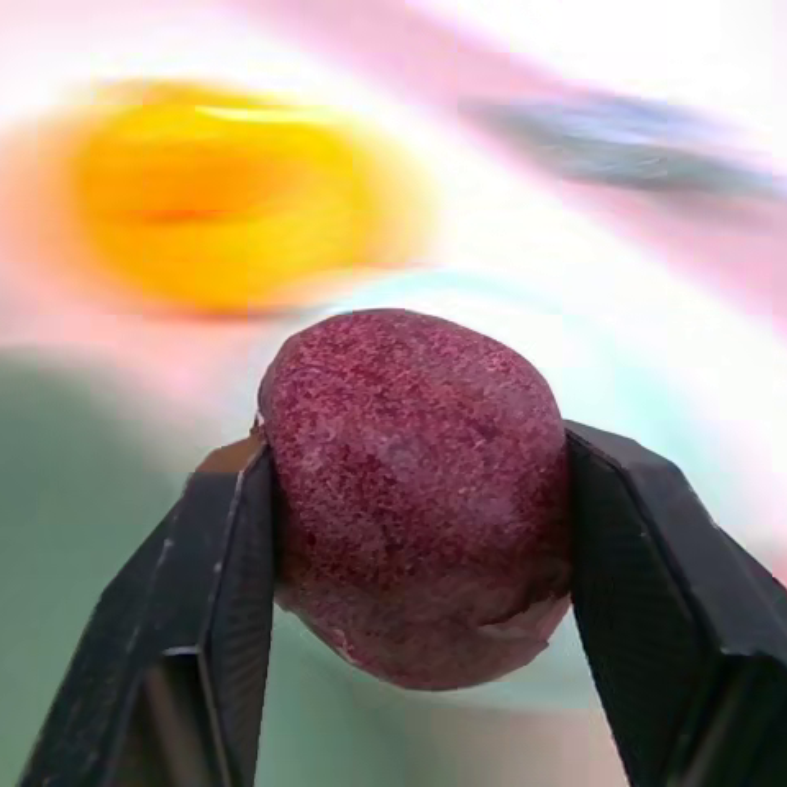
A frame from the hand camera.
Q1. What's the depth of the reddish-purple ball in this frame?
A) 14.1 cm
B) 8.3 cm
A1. B

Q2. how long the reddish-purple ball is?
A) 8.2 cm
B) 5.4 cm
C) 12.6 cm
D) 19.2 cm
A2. B

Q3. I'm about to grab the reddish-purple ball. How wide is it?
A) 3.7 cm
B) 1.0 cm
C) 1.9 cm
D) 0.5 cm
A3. A

